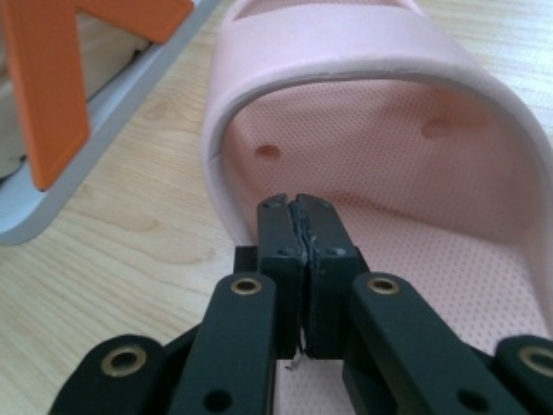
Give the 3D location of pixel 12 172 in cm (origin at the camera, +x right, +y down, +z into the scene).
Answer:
(-13.9, -1.9, 19.1)

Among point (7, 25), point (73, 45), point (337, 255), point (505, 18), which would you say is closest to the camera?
point (337, 255)

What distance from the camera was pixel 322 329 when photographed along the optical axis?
0.265 feet

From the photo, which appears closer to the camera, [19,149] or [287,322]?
[287,322]

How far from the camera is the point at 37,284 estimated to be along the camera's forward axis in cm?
16.8

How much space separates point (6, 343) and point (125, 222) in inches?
2.81

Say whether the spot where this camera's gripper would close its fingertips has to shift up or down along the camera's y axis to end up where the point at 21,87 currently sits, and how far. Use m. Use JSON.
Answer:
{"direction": "up", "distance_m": 0.060}

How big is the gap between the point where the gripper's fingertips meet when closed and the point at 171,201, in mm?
85

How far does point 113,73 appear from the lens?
214 millimetres

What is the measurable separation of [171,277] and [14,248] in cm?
9.1

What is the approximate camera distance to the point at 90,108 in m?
0.20

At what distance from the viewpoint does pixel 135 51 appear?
21.9cm

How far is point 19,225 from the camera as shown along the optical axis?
17.4 cm

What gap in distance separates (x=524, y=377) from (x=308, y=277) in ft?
0.13

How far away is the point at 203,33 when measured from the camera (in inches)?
9.43

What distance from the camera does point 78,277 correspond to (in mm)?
166

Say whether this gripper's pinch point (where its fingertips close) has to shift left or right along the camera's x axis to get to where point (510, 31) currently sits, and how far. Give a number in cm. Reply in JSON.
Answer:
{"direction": "right", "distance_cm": 11.0}

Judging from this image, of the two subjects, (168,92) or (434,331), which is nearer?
(434,331)

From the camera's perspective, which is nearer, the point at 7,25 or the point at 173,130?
the point at 7,25

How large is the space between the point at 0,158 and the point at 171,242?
0.334 feet

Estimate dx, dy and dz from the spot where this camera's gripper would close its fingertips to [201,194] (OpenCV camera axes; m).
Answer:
(-0.040, -0.015, 0.063)

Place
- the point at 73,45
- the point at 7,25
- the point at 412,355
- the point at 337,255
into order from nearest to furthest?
the point at 412,355
the point at 337,255
the point at 7,25
the point at 73,45

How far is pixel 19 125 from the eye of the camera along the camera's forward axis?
0.599 feet

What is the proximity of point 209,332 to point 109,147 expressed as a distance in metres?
0.17

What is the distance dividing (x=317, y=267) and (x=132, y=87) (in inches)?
6.95

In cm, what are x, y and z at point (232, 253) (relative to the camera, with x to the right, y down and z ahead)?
(-1.9, 1.9, 15.6)

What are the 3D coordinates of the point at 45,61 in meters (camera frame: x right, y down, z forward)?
(-0.101, -0.064, 0.159)
